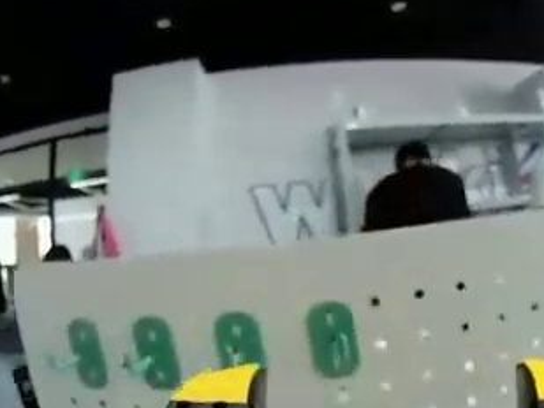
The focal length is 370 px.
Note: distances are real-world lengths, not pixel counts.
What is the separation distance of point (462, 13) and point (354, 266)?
8.959ft

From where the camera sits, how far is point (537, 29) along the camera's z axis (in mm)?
2179

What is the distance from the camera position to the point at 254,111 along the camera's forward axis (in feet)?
9.071

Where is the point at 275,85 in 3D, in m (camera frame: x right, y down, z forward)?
(-0.003, -0.899, 2.780)

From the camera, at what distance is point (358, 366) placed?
19.2 centimetres

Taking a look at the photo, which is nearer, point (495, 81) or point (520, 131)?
point (520, 131)

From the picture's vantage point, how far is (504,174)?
259.2 centimetres

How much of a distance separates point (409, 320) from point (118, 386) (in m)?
0.182

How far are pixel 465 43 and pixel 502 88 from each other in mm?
558

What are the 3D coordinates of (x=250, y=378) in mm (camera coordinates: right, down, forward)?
(-9, 52, 105)

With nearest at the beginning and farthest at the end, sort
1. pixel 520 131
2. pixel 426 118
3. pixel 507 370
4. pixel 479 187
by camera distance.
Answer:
pixel 507 370, pixel 426 118, pixel 520 131, pixel 479 187

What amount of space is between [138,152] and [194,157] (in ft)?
1.483

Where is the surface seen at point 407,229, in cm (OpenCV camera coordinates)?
(7.5, 1.5, 19.8)

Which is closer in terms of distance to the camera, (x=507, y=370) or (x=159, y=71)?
(x=507, y=370)

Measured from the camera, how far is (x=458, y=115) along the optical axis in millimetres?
2079

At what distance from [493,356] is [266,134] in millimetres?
2625

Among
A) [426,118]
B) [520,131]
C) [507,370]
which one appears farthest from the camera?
[520,131]

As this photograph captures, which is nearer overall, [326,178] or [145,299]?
[145,299]

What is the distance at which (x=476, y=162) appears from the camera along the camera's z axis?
2.627 m

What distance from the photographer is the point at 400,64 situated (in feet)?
8.924

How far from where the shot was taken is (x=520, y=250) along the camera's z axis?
0.191 metres

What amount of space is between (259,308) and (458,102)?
298.1cm

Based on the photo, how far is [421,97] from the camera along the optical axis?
2.671 m
